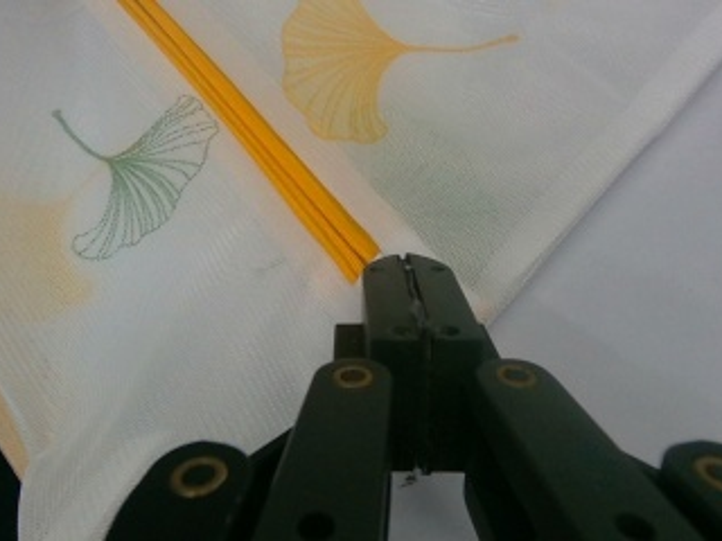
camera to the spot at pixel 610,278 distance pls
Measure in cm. 10.9
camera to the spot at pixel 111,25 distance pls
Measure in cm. 15.7
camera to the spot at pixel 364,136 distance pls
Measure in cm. 12.6
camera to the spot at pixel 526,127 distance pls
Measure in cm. 12.3
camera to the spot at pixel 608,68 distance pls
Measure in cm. 12.5
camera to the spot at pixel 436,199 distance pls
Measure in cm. 11.7
